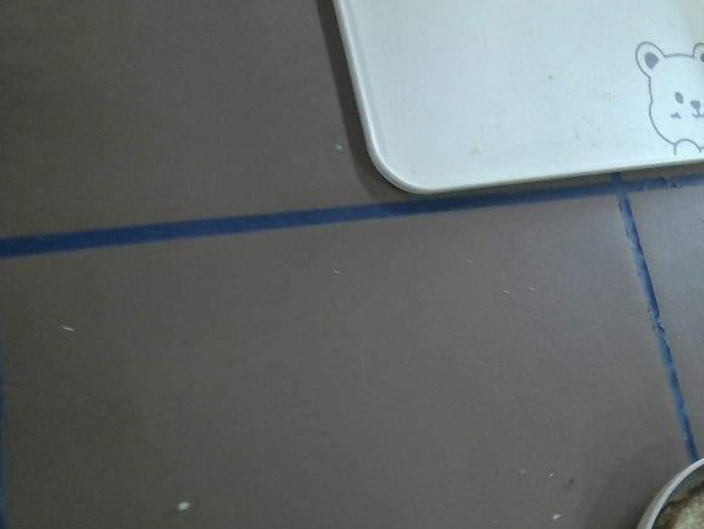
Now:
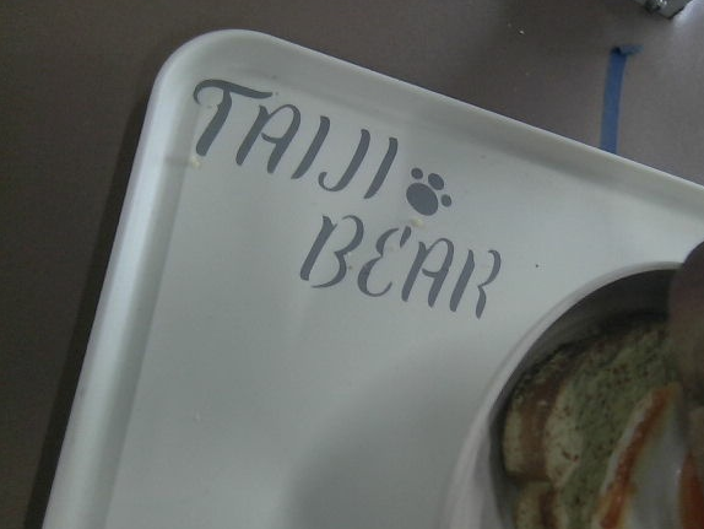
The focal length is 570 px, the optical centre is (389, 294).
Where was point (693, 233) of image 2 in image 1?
out of view
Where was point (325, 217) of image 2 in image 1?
out of view
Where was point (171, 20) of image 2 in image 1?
out of view
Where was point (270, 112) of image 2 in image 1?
out of view
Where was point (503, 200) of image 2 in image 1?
out of view
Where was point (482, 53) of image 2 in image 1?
out of view
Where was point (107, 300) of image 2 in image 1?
out of view
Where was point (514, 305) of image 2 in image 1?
out of view
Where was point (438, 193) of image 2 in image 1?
out of view
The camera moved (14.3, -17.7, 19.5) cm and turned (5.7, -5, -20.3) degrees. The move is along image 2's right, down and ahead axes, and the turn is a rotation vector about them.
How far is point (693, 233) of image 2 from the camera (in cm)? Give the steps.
In image 1: out of view, so can't triangulate
Estimated depth ~ 29.1 cm
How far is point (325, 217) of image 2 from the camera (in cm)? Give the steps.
In image 1: out of view, so can't triangulate
Estimated depth ~ 21.9 cm
